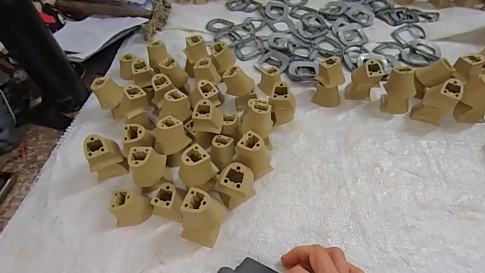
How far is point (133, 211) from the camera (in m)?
0.333
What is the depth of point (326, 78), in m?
0.439
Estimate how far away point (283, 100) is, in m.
0.417
